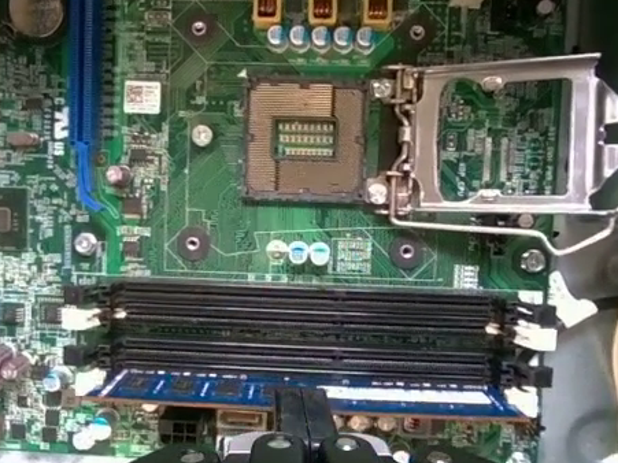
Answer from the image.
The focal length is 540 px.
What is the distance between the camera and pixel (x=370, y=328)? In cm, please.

Roughly 18.8 centimetres

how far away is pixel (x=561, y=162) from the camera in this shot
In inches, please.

Roughly 7.1 inches

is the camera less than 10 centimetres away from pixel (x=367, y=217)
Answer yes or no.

No

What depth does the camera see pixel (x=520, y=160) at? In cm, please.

Roughly 19.2 centimetres

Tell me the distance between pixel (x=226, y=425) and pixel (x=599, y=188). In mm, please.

Roughly 141 millimetres

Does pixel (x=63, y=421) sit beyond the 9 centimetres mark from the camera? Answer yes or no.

Yes

